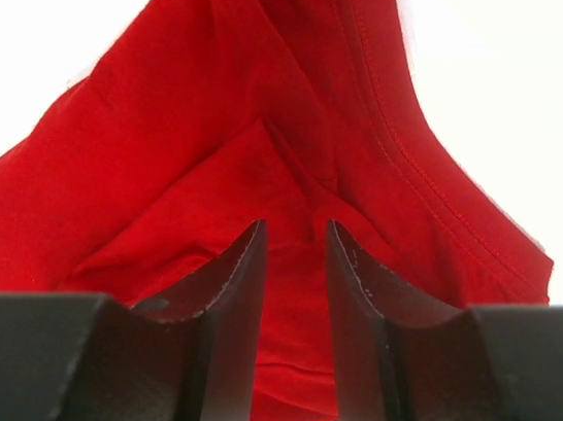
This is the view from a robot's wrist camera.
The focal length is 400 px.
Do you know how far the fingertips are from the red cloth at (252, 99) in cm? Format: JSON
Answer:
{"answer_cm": 5.5}
